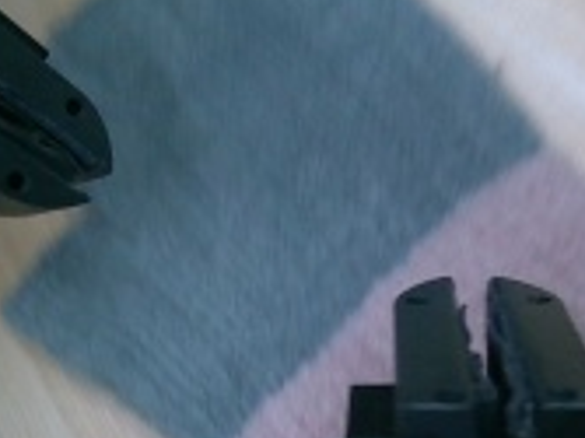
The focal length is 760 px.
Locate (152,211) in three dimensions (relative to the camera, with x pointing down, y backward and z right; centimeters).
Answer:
(-0.1, -16.9, -2.9)

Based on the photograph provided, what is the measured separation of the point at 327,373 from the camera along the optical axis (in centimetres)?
13.4

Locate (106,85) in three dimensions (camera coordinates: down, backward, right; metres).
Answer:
(-0.030, -0.186, -0.041)

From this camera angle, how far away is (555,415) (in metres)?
0.070

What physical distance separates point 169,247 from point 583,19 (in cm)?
9.9

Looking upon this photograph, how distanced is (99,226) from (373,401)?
0.099 meters

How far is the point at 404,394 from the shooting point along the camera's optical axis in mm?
75

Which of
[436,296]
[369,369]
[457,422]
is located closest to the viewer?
[457,422]

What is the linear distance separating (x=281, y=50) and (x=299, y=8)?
0.037ft

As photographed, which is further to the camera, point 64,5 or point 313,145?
point 64,5

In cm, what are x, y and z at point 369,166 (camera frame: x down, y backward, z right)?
(-1.1, -15.7, 1.6)

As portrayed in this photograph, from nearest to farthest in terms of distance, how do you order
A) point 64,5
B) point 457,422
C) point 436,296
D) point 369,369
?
point 457,422 < point 436,296 < point 369,369 < point 64,5

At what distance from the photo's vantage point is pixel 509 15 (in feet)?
0.533

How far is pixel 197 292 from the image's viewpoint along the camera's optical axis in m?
0.158

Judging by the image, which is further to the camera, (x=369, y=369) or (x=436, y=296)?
(x=369, y=369)

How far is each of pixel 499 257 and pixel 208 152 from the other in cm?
6.9

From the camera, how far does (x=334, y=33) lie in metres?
0.172

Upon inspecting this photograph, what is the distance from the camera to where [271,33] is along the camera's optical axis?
0.582 ft

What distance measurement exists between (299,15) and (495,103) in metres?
0.050

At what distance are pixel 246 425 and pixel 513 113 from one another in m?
0.081

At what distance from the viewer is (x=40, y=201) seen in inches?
5.31

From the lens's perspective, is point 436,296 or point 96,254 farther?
point 96,254

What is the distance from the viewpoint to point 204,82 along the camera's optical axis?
17.8 centimetres
